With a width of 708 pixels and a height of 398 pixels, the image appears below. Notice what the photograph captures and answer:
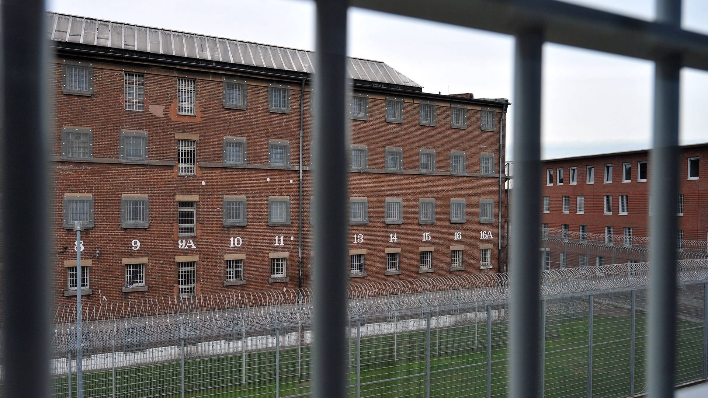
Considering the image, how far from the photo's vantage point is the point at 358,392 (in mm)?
6309

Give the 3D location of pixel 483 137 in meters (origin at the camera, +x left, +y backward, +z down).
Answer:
(-6.28, -22.02, -3.00)

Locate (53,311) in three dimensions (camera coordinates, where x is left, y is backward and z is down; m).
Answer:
(0.33, -0.50, 0.12)

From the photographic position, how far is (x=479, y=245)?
21562 millimetres

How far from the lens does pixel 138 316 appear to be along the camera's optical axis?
14773 millimetres

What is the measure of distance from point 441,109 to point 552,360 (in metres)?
14.7

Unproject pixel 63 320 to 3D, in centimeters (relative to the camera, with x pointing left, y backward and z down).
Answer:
(880, -1375, 370)

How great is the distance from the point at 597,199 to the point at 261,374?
60.7 ft

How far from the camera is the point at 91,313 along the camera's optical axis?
14.4m

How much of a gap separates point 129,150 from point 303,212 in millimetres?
6581

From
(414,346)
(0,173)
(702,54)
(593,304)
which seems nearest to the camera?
(0,173)

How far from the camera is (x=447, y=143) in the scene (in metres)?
21.2

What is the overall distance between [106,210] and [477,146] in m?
16.0

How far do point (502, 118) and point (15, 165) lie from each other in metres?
23.4

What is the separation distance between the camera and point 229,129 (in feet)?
56.4

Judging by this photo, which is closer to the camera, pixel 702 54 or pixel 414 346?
pixel 702 54

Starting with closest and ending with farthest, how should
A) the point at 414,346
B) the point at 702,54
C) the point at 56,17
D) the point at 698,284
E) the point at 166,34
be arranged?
the point at 702,54 → the point at 698,284 → the point at 414,346 → the point at 56,17 → the point at 166,34

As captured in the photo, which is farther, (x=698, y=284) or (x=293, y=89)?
(x=293, y=89)

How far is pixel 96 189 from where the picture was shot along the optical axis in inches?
599

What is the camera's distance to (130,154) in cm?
1577

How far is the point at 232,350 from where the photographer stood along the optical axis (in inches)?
385

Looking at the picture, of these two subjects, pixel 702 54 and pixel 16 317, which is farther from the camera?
pixel 702 54

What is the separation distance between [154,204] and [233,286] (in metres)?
4.11
